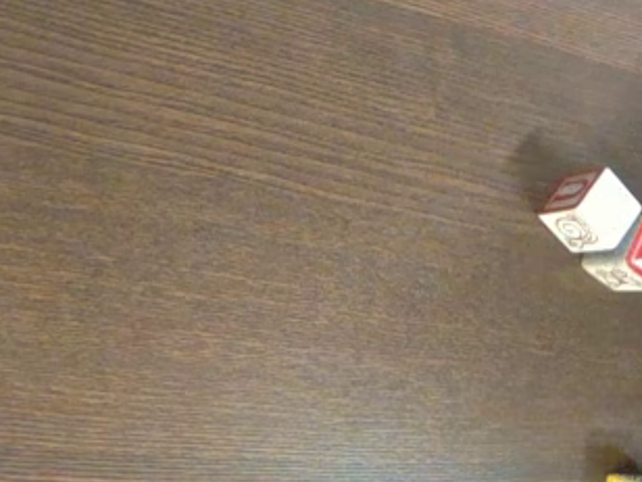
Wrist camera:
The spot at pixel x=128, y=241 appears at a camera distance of 29.5 cm.
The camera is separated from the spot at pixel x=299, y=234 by 32.6 cm.
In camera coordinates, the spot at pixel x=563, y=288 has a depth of 38.2 cm.
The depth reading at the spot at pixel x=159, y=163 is 30.4 cm.
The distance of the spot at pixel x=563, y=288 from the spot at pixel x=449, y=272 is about 7.2 cm.
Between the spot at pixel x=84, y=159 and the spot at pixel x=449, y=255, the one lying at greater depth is the spot at pixel x=449, y=255.
